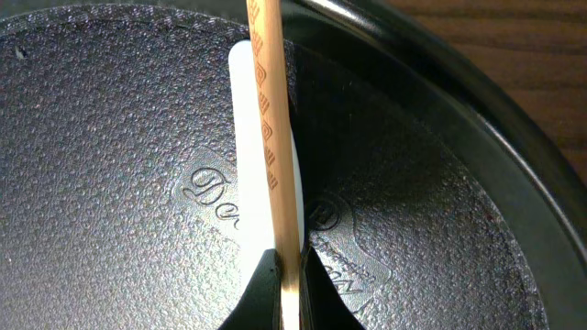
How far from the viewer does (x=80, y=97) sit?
106 millimetres

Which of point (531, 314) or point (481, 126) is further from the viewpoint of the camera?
point (531, 314)

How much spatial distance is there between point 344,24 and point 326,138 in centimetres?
3.6

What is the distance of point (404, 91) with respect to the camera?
88 mm

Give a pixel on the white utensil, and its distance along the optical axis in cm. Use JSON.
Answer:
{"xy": [249, 174], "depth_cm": 10.5}

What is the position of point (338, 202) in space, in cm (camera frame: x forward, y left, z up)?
(10.4, -1.7, -1.3)

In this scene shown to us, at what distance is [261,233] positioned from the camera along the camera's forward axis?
0.110m

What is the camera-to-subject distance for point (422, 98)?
0.086m

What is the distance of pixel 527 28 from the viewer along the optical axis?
0.085m

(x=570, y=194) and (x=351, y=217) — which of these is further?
(x=351, y=217)

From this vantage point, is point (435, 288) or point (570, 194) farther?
point (435, 288)

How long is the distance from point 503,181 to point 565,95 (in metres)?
0.034

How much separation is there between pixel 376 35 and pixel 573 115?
6.9 centimetres

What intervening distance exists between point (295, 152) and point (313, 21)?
40mm

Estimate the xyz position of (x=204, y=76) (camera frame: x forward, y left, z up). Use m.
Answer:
(0.098, 0.028, 0.029)

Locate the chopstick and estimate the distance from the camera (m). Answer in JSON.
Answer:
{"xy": [273, 119], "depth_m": 0.084}

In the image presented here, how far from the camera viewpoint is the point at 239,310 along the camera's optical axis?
2.51 inches

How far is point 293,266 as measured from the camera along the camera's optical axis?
0.091 metres

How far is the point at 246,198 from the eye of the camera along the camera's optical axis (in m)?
0.107
